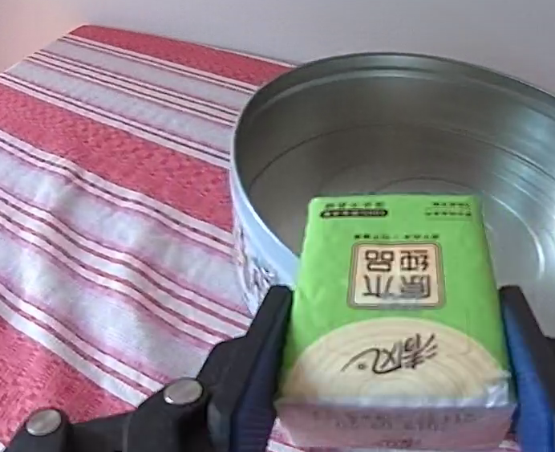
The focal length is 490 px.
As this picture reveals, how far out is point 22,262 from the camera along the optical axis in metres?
0.257

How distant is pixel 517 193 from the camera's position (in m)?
0.324

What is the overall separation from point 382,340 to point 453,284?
0.073 ft

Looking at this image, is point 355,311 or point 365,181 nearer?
point 355,311

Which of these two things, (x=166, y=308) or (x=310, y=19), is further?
(x=310, y=19)

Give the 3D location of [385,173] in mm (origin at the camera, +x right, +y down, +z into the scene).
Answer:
(75, -36, 334)

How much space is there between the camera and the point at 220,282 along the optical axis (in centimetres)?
26.0

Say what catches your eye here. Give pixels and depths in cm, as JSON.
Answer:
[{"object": "round metal cookie tin", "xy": [456, 152], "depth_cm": 35.6}, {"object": "green tissue pack", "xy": [396, 308], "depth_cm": 10.4}]

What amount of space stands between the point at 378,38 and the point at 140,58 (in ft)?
0.772

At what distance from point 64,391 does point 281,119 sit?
211 millimetres

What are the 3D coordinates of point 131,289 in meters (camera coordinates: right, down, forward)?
(-0.077, 0.034, 0.248)

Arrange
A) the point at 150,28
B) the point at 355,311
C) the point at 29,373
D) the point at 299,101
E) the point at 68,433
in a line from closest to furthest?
1. the point at 68,433
2. the point at 355,311
3. the point at 29,373
4. the point at 299,101
5. the point at 150,28

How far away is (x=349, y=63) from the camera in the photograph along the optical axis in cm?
33.0

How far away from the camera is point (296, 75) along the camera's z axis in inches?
12.04

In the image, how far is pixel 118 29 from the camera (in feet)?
1.686

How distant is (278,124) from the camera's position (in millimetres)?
317

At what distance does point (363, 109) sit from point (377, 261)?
259 mm

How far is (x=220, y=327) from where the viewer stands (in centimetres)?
23.8
